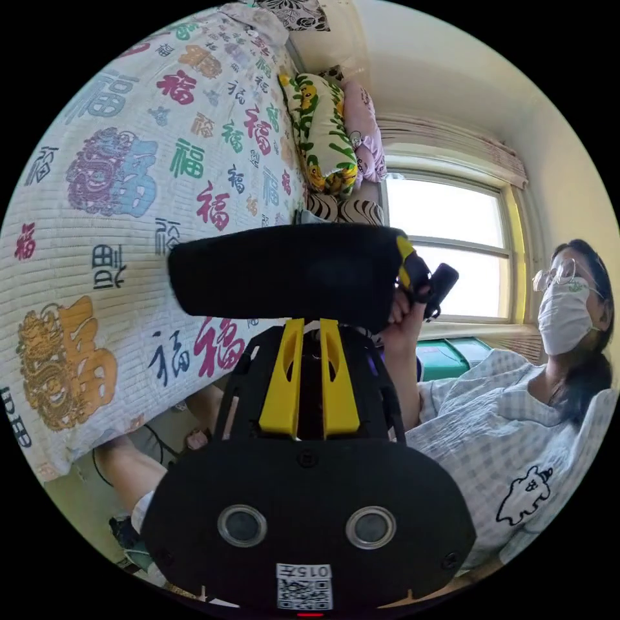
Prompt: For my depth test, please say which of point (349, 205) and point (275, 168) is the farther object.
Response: Point (349, 205).

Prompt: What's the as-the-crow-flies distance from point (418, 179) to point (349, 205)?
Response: 39.5 in.

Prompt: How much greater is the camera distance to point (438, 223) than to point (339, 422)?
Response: 50.1 in.

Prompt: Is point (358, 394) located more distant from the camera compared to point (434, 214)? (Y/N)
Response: N.

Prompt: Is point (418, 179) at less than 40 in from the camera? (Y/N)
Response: N.

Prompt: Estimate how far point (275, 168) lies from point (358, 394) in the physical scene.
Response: 32.3 in.

